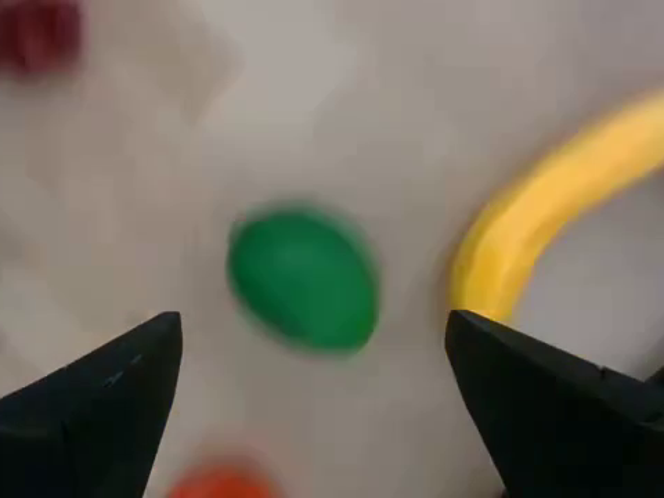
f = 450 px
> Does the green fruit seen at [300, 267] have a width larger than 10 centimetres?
no
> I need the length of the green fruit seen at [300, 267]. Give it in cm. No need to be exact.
roughly 8 centimetres
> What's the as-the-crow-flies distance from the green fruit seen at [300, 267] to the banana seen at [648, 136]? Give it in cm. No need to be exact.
roughly 17 centimetres
